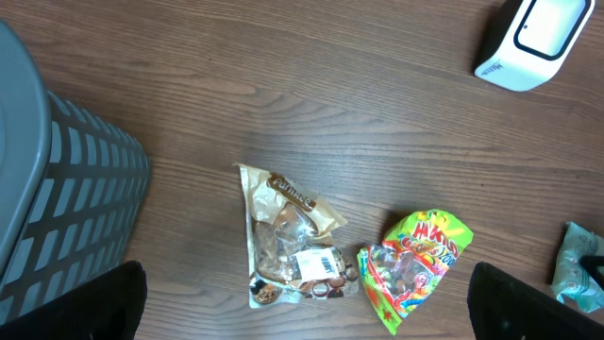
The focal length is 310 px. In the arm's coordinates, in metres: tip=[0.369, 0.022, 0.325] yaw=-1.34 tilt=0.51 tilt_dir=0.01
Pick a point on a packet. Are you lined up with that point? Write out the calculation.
Packet: pixel (403, 265)
Spot straight below the gripper: (274, 205)
Offset right in the image: about 0.169 m
Offset up in the image: about -0.077 m
Image right, in the arm's axes = (cos(yaw), sin(yaw)) = (cos(-1.34), sin(-1.34)) = (0.229, -0.973)
Image up, in the arm's axes = (-sin(yaw), cos(yaw)) = (0.973, 0.229)
Move = offset right * image right + offset up * image up = 0.169 * (0.229, -0.973) + (-0.077) * (0.973, 0.229) = (-0.036, -0.182) m
Target = tip + move = (0.369, 0.022) + (-0.036, -0.182) = (0.333, -0.160) m
Distance to move = sqrt((-0.036)^2 + (-0.182)^2) = 0.186 m
Lined up (within 0.02 m)? 0.186 >= 0.02, so no
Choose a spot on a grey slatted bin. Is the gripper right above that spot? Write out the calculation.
Grey slatted bin: pixel (74, 163)
Spot straight below the gripper: (274, 205)
Offset right in the image: about -0.143 m
Offset up in the image: about 0.042 m
Image right, in the arm's axes = (cos(yaw), sin(yaw)) = (cos(-1.34), sin(-1.34)) = (0.229, -0.973)
Image up, in the arm's axes = (-sin(yaw), cos(yaw)) = (0.973, 0.229)
Move = offset right * image right + offset up * image up = -0.143 * (0.229, -0.973) + 0.042 * (0.973, 0.229) = (0.008, 0.149) m
Target = tip + move = (0.369, 0.022) + (0.008, 0.149) = (0.377, 0.171) m
Distance to move = sqrt(0.008^2 + 0.149^2) = 0.149 m
Lined up (within 0.02 m)? 0.149 >= 0.02, so no
